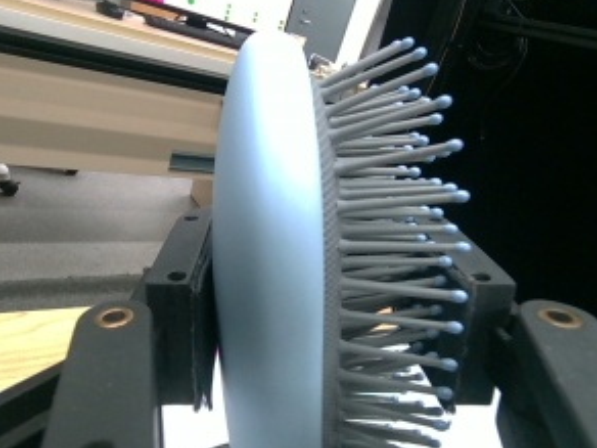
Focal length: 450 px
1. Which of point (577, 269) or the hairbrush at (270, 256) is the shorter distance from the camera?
The hairbrush at (270, 256).
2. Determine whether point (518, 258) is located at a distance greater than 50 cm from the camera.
Yes.
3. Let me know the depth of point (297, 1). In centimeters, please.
162.0 cm.
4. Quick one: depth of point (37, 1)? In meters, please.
1.058 m.
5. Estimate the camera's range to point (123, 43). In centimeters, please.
108.7 cm.
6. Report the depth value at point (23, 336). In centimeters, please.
31.1 cm.
